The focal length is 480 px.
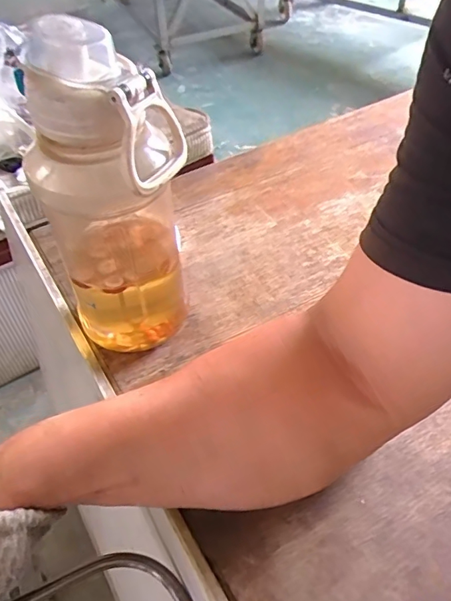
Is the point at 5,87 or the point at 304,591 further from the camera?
the point at 5,87

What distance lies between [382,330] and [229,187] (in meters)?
0.37

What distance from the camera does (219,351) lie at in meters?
0.32

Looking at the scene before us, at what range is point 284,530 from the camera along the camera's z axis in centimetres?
32.0

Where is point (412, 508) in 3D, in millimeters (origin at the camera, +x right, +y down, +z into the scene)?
(127, 142, 327)

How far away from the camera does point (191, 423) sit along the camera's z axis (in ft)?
0.95

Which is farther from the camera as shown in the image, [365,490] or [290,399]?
[365,490]

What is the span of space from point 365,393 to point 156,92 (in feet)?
0.70

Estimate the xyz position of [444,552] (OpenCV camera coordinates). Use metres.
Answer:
(0.140, 0.162, 0.309)

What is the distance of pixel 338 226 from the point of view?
0.53 meters

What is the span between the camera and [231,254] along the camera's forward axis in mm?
504

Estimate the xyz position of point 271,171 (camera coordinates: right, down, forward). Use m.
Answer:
(0.057, -0.163, 0.606)

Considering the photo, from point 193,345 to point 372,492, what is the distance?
0.18 meters

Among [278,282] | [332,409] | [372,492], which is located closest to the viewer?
[332,409]

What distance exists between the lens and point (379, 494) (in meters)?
0.33

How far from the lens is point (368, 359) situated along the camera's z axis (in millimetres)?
275

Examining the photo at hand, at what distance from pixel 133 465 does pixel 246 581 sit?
10.5cm

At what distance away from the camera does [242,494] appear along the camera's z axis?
297 mm

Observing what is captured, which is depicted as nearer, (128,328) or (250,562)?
(250,562)

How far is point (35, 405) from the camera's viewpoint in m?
1.38

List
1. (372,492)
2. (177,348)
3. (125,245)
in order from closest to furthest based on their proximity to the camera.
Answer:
1. (372,492)
2. (125,245)
3. (177,348)

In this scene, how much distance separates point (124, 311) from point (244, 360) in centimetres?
16.5

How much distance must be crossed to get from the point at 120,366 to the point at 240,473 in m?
0.17
